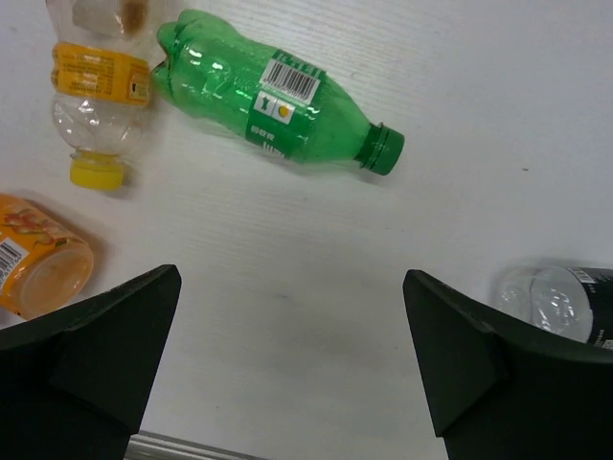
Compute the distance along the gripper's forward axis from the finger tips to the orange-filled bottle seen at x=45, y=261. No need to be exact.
5 centimeters
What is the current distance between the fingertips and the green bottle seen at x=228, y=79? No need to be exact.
13 centimeters
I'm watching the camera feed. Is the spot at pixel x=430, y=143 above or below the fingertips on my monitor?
above
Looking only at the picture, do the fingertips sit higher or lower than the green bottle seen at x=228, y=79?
lower
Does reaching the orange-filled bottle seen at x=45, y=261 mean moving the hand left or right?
left
